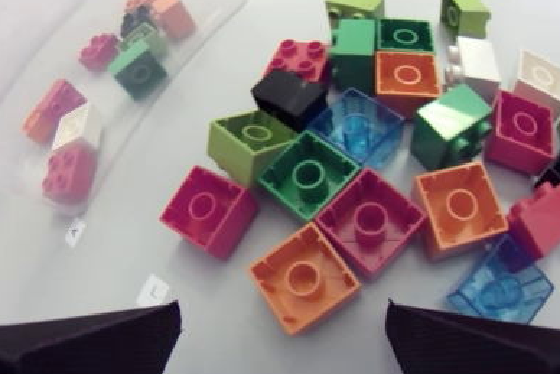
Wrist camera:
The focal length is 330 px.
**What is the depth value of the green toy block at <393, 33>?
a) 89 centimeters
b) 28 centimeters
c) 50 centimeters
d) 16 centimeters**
d)

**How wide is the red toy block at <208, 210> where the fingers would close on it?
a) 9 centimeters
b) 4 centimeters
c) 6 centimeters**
b)

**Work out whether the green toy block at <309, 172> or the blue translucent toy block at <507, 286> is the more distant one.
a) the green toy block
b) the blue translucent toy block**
a)

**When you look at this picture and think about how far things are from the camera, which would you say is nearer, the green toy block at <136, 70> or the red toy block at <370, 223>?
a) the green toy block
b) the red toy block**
b)

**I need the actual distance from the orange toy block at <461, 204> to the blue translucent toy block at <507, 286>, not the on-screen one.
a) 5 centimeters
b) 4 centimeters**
b)

